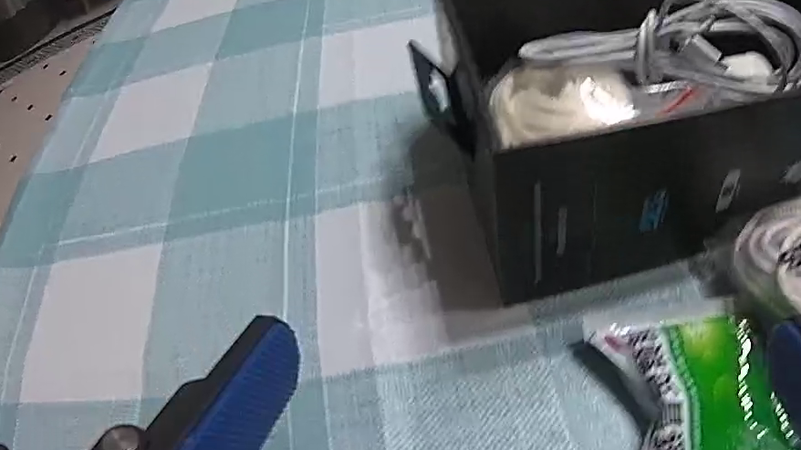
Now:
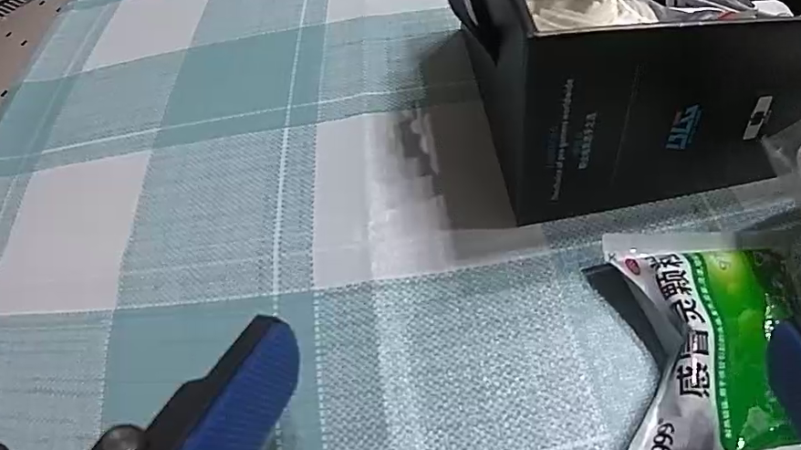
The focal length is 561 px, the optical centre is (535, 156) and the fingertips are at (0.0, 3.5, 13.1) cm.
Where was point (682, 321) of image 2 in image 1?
[657, 394]
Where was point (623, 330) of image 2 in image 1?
[605, 403]
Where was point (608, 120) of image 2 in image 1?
[579, 210]
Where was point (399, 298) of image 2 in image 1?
[399, 382]
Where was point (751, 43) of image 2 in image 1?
[711, 130]
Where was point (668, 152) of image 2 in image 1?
[641, 233]
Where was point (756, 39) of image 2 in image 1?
[716, 123]
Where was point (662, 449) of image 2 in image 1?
out of view
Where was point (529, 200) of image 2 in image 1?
[512, 285]
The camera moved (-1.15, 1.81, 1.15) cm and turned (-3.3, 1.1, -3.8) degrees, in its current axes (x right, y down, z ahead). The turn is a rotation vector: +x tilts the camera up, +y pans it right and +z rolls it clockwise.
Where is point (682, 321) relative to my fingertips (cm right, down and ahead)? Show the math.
In image 1: (657, 394)
Lens distortion: large, but it mostly cancels out here
With the camera's turn undone = (657, 394) rotated by (3.3, -1.1, 3.8) degrees = (629, 363)
Shift in x = 629 − 682 = -53 px
Pixels from centre = 629 − 535 = 94 px
Depth = (focal length × move right − pixels from centre × move ahead) ÷ shift = (561 × (-1.15) − 94 × 1.15) ÷ (-53) = (-645.15 − 108.1) ÷ (-53) = -753.25 ÷ (-53) = 14.2 cm
Right of the camera ≈ 4.0 cm
Down from the camera ≈ 4.4 cm
From the fingertips = (right, down, depth) − fingertips = (4.0, 4.4, 14.2) − (0.0, 3.5, 13.1) = (4.0, 0.9, 1.1) cm
Is that point where the fingertips would close? maybe
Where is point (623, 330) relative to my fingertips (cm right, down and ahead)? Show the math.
In image 1: (605, 403)
Lens distortion: large, but it mostly cancels out here
With the camera's turn undone = (605, 403) rotated by (3.3, -1.1, 3.8) degrees = (578, 369)
Shift in x = 578 − 623 = -45 px
Pixels from centre = 578 − 535 = 43 px
Depth = (focal length × move right − pixels from centre × move ahead) ÷ shift = (561 × (-1.15) − 43 × 1.15) ÷ (-45) = (-645.15 − 49.45) ÷ (-45) = -694.6 ÷ (-45) = 15.4 cm
Right of the camera ≈ 2.5 cm
Down from the camera ≈ 5.0 cm
From the fingertips = (right, down, depth) − fingertips = (2.5, 5.0, 15.4) − (0.0, 3.5, 13.1) = (2.5, 1.5, 2.3) cm
Is that point where the fingertips would close? no
